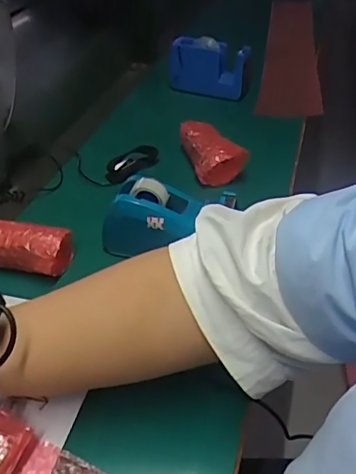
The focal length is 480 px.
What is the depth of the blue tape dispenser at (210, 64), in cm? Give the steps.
Edges: (169, 58), (245, 72)
Actual size ≈ 13.2 cm
Apparent size = sqrt((245 - 169)^2 + (72 - 58)^2) = 77 px
Depth = focal length * actual size / apparent size = 480 * 13.2 / 77 = 82.3 cm
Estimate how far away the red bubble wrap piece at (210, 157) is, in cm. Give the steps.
Edges: (185, 153), (249, 153)
Actual size ≈ 8.6 cm
Apparent size = 249 - 185 = 64 px
Depth = focal length * actual size / apparent size = 480 * 8.6 / 64 = 64.5 cm
